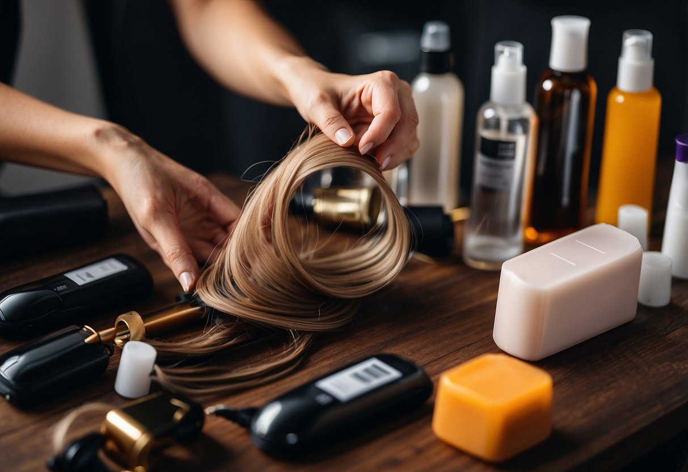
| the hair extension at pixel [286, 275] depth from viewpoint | 81.9 centimetres. |
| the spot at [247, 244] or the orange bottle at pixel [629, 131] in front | The spot at [247, 244]. |
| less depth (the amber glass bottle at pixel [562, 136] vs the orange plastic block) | The orange plastic block. |
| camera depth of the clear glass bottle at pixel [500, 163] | 89.6 centimetres. |
